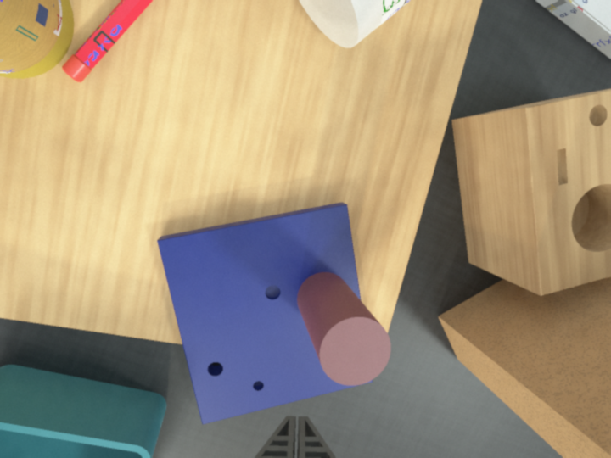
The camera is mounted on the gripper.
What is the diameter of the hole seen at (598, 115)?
0.010 m.
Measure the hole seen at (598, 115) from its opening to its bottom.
0.005 m.
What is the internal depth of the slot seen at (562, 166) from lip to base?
0.003 m.
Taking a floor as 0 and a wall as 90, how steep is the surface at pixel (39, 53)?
90°.
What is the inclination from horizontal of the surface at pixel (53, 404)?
90°.
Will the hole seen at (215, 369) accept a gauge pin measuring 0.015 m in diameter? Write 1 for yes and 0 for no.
0
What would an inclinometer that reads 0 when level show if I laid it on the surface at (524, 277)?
90°.
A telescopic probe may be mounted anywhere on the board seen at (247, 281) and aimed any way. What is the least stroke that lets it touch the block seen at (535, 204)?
0.079 m.
